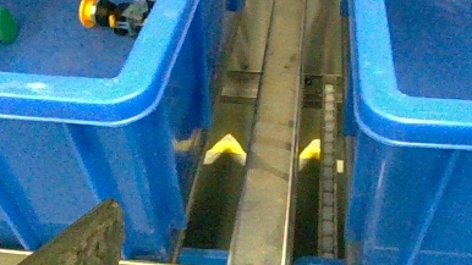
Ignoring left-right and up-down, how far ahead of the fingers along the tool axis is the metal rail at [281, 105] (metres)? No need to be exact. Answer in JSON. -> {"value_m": 0.28}
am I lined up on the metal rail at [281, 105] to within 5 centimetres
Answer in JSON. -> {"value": false}
